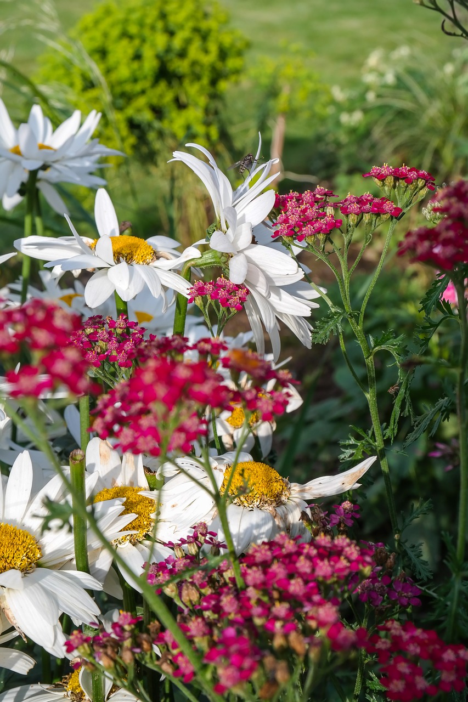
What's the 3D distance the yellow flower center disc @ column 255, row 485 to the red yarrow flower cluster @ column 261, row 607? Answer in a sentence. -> I'd say 106 millimeters.
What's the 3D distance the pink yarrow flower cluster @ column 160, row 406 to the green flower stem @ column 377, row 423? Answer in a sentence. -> I'd say 143 millimeters.
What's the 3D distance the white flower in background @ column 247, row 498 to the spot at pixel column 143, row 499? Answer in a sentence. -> I'd say 44 millimeters.
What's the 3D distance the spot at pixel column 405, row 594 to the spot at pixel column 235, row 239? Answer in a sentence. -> I'd say 160 millimeters.
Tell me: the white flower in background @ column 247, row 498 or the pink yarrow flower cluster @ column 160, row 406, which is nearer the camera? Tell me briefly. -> Should be the pink yarrow flower cluster.
